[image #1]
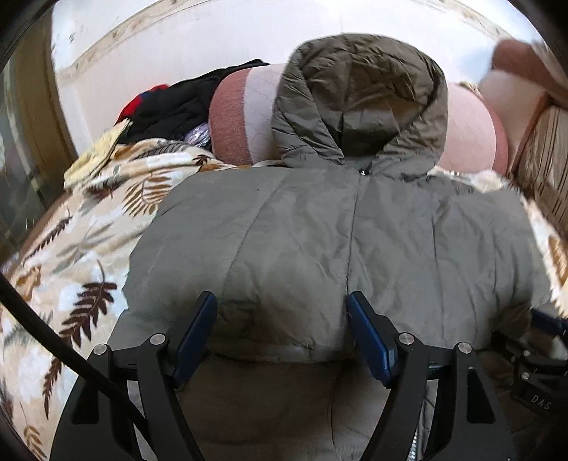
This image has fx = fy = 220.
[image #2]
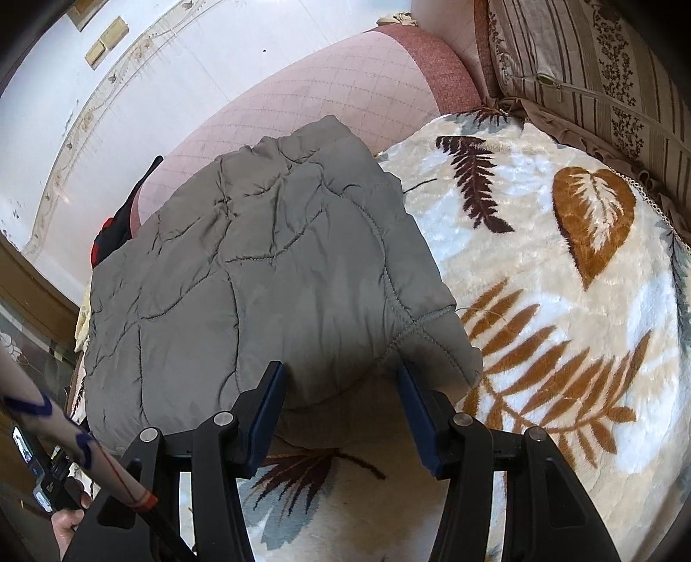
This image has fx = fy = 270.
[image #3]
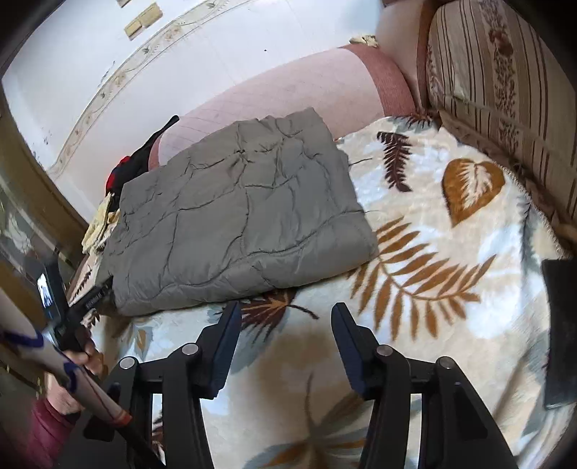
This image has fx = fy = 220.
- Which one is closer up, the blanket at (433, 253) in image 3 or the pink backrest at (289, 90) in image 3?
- the blanket
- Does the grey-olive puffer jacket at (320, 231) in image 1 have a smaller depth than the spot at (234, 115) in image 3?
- yes
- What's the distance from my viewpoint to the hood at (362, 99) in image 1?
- 10.4 inches
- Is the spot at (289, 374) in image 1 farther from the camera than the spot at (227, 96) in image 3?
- no
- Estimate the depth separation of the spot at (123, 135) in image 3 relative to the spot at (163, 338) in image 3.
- 17.5 inches
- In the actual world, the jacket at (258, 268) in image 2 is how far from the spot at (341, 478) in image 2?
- 5.8 inches
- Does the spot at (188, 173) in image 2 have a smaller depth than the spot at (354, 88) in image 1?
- no
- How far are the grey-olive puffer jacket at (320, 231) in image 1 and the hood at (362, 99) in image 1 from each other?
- 9.8 inches
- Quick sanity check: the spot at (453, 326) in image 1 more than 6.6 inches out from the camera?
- no
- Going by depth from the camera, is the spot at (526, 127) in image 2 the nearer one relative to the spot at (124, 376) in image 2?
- no
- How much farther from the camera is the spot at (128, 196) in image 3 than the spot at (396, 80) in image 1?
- 5.5 inches
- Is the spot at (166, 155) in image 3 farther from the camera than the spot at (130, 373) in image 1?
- yes
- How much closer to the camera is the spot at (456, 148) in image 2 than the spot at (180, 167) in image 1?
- 5.0 inches
